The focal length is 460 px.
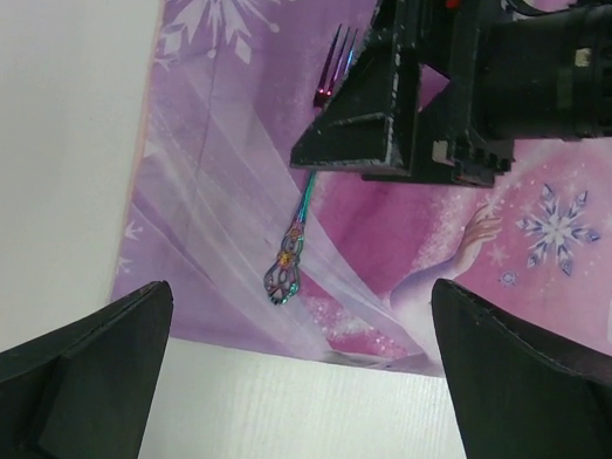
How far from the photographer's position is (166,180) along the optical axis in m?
0.33

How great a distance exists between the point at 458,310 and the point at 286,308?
8.80 inches

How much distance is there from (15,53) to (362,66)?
262 mm

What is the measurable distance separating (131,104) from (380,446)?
12.41 inches

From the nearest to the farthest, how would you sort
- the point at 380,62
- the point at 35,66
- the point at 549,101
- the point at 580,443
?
1. the point at 580,443
2. the point at 549,101
3. the point at 380,62
4. the point at 35,66

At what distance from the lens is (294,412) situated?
1.115 feet

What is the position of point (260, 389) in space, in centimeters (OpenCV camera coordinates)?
(-3.4, 11.9, 33.8)

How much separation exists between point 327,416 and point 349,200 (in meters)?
0.16

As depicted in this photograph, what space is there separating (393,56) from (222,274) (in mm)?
197

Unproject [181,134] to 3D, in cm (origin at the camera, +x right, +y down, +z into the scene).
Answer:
(-9.0, -6.9, 33.1)

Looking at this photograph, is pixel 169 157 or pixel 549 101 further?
pixel 169 157

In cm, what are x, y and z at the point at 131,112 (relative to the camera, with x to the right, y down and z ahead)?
(-12.7, -8.5, 33.0)

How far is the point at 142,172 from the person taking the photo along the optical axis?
329mm

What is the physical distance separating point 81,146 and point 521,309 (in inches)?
13.75

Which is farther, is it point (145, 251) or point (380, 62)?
point (145, 251)

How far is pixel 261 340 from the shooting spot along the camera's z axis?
336mm

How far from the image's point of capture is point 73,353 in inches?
3.41

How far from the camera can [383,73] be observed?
0.22m

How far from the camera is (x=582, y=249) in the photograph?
13.78 inches

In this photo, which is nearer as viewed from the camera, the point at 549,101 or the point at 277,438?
the point at 549,101

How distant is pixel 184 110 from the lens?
331 millimetres

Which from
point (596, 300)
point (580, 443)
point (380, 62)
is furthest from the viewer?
point (596, 300)

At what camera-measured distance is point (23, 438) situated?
2.78 inches
